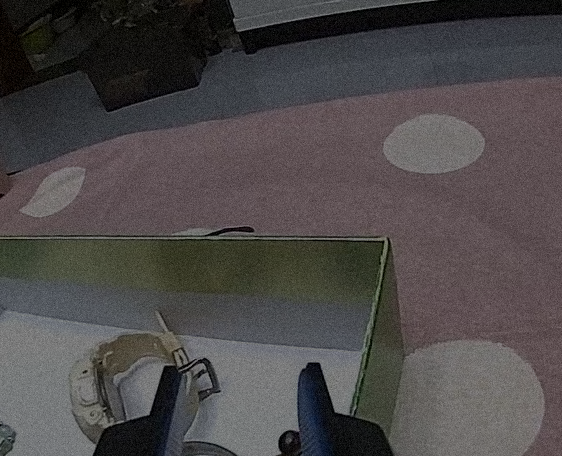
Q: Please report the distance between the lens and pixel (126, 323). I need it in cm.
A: 28.0
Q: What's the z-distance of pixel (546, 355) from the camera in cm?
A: 21.0
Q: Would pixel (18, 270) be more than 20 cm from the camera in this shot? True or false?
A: true
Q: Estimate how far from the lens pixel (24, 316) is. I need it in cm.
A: 31.7
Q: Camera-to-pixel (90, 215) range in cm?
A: 39.8
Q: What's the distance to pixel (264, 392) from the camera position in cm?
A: 23.4
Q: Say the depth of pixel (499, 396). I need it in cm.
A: 20.2
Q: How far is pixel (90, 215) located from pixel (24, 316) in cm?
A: 10.9
